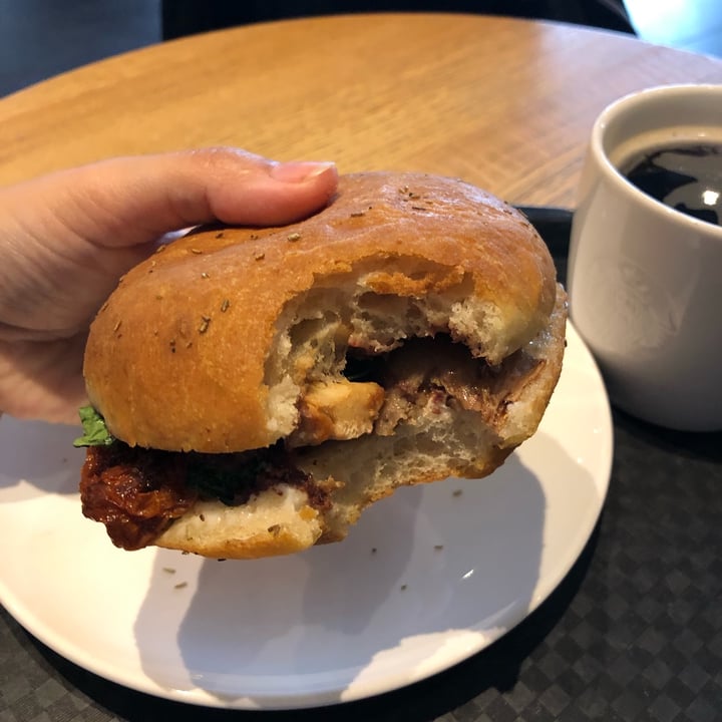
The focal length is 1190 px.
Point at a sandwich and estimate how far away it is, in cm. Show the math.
Pixel: (315, 365)
Edge pixels: (82, 469), (552, 265)
Size in the image = sqrt((552 - 82)**2 + (469 - 265)**2) = 512 px
Actual size ~ 10.8 cm
Distance = focal length * actual size / size in the image = 1190 * 10.8 / 512 = 25.1 cm
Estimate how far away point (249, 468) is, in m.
0.26
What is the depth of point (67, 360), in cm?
35.2
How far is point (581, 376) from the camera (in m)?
0.32
